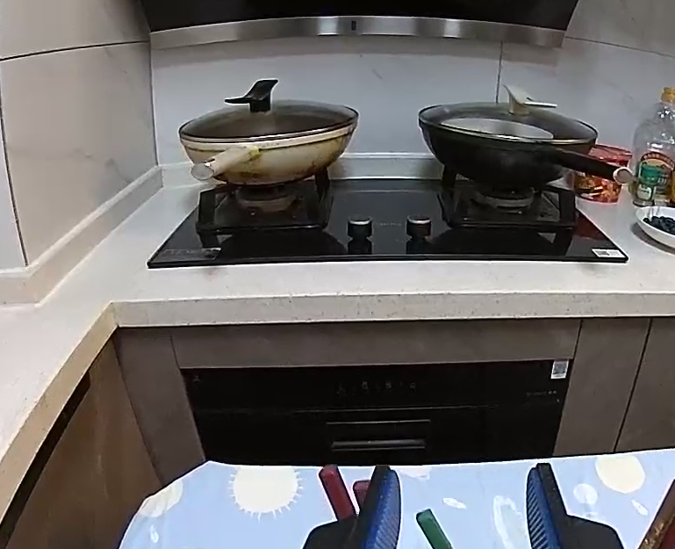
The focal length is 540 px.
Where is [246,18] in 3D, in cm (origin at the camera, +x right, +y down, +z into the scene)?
(-21.2, -52.8, 103.2)

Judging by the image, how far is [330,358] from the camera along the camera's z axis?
2.463ft

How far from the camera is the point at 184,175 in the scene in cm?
124.2

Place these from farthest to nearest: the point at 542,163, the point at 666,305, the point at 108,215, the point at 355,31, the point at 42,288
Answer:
the point at 355,31
the point at 108,215
the point at 542,163
the point at 42,288
the point at 666,305

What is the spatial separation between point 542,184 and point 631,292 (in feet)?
0.917

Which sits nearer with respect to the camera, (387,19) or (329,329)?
(329,329)

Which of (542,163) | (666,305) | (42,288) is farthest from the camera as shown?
(542,163)

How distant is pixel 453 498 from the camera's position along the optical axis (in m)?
0.436

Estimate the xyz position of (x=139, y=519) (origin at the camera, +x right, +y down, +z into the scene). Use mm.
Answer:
(-194, 214, 440)

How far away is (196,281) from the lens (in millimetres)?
753

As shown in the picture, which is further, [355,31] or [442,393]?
[355,31]

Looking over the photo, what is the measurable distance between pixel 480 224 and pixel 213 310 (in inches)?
18.19

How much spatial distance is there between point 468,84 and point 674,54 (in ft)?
1.717

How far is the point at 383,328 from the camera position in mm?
726

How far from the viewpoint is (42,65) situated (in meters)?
0.705

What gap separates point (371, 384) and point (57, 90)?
692 millimetres

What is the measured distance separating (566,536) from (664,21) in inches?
52.97

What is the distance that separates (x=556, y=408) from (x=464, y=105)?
55.8cm

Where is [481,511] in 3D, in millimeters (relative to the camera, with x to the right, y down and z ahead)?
(119, 204, 421)

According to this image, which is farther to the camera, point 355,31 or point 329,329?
point 355,31

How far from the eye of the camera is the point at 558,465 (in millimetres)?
455

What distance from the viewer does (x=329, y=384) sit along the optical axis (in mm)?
773

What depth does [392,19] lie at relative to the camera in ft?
3.361
